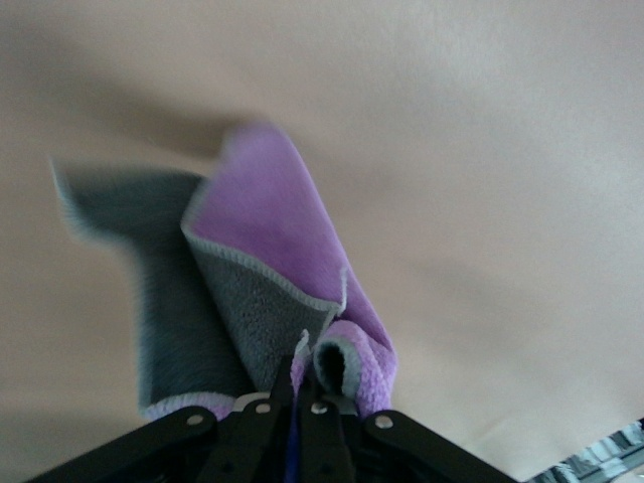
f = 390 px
How far does the camera sit from the towel located at (271, 221) (centimetres)?
roughly 27 cm
Report the depth value at the spot at pixel (119, 91). [centimetres]
roughly 27 cm
How far is the towel located at (271, 221) from the spot at pixel (293, 82) (centimetres)?
roughly 11 cm
Judging by depth only, is the spot at pixel (140, 116) nearer to the viewer than the spot at pixel (596, 143)?
yes
Is it the case that the spot at pixel (349, 306) is closer to the camera than the spot at pixel (533, 33)?
yes
Compute the depth of the spot at pixel (269, 427) in camera coordinates. [centimetres]
roughly 11 cm
How far is the spot at pixel (119, 91) to the spot at pixel (140, 116) (centimetres)?
roughly 2 cm
Let me know the depth of the spot at pixel (293, 82). [centimetres]
roughly 29 cm
